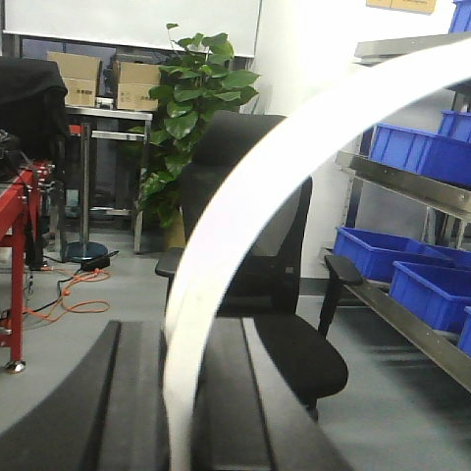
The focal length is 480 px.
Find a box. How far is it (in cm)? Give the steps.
Position in the image: (78, 69)
Endpoints: (68, 104), (75, 54)
Apparent size = √((75 - 68)² + (104 - 54)²) = 50 px
True size ≈ 29.2 cm
Depth = focal length · true size / apparent size = 480 · 29.2 / 50 = 280.3 cm
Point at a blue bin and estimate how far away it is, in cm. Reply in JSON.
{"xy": [436, 293], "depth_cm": 181.4}
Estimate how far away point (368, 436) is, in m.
1.72
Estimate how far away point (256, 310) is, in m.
1.73
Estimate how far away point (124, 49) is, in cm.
320.9
